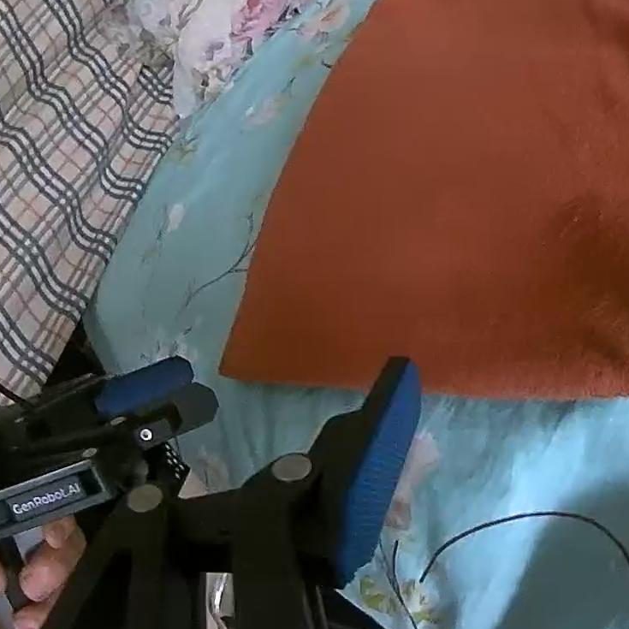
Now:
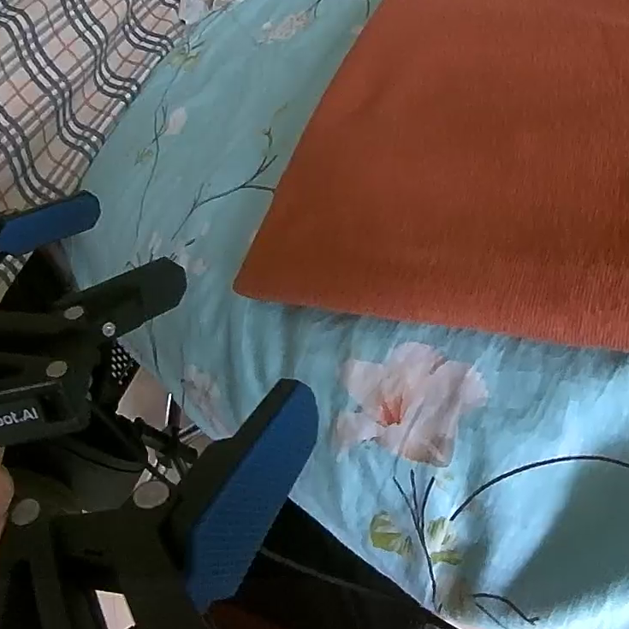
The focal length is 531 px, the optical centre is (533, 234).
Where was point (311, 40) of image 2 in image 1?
[286, 119]
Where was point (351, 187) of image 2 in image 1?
[303, 264]
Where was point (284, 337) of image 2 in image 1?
[265, 414]
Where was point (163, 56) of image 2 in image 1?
[163, 153]
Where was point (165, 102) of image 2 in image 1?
[166, 198]
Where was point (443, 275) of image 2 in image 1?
[377, 342]
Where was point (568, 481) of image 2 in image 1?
[526, 539]
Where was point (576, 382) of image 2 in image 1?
[521, 436]
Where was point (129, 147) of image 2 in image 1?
[137, 246]
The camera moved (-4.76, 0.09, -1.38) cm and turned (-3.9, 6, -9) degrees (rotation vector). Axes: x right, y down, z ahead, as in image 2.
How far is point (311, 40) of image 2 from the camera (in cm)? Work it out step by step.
In image 1: (286, 119)
Lens distortion: too large to triangulate
Estimated depth ≈ 39.7 cm
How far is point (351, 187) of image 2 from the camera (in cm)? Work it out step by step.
In image 1: (303, 264)
Lens distortion: too large to triangulate
Estimated depth ≈ 23.2 cm
